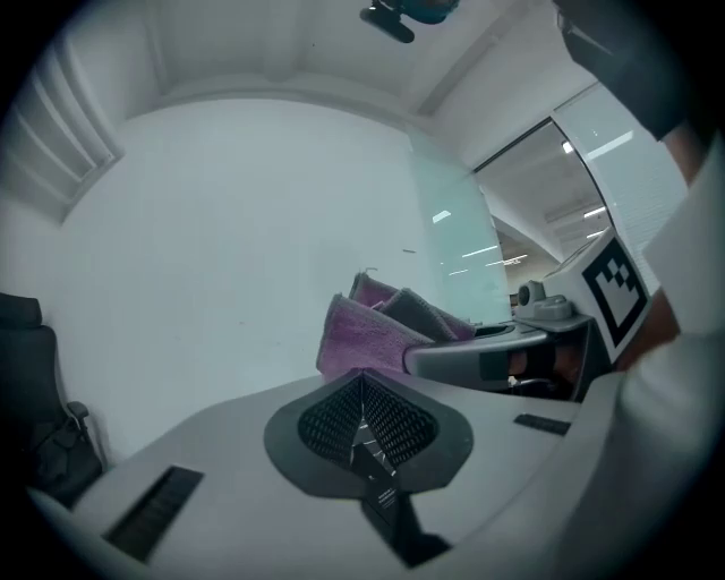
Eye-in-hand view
Operator: How much distance separates the camera from the spot at pixel [438, 192]? [centimeters] Number only.
Robot: 116.5
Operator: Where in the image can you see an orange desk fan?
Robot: Orange desk fan not visible
